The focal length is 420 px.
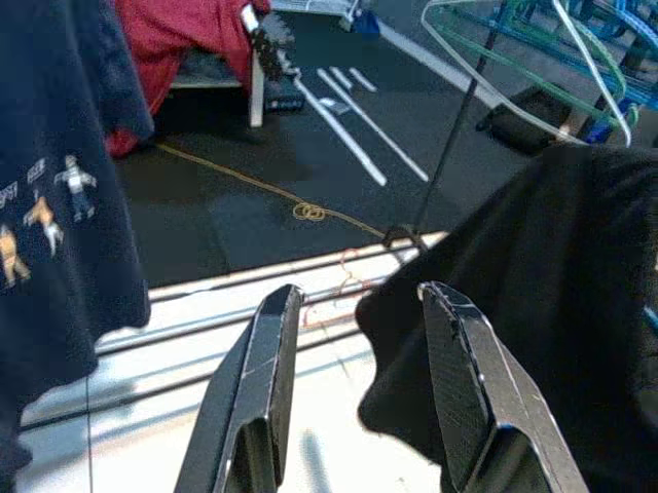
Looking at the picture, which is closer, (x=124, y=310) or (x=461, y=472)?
(x=461, y=472)

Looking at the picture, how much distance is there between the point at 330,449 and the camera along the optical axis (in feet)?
2.738

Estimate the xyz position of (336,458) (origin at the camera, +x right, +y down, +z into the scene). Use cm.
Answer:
(0.9, 41.8, 82.4)

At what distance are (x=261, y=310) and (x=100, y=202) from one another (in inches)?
18.27

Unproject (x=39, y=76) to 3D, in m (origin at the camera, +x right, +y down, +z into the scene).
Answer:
(-0.251, -0.146, 0.362)

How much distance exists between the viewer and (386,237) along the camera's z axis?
130.2cm

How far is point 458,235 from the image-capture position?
353 mm

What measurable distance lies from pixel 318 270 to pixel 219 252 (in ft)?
0.903

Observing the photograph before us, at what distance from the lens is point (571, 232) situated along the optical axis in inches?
11.99

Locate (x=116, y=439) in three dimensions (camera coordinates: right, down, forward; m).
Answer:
(-0.397, 0.357, 0.774)

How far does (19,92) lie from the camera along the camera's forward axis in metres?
0.353

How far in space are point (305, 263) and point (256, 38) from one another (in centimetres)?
68.9

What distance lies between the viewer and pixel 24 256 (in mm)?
429

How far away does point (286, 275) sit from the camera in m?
1.139

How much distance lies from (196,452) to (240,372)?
16 millimetres

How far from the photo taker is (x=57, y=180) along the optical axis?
0.426m

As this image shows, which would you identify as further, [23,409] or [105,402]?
[105,402]

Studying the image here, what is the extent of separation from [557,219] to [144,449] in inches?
31.24

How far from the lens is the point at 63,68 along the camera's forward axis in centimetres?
37.5

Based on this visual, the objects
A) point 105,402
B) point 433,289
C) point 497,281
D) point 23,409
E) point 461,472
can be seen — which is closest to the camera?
point 461,472

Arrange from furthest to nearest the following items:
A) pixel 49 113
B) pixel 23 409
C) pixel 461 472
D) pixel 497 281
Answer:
1. pixel 23 409
2. pixel 49 113
3. pixel 497 281
4. pixel 461 472

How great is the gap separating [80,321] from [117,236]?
0.401 ft

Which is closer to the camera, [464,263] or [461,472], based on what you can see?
[461,472]
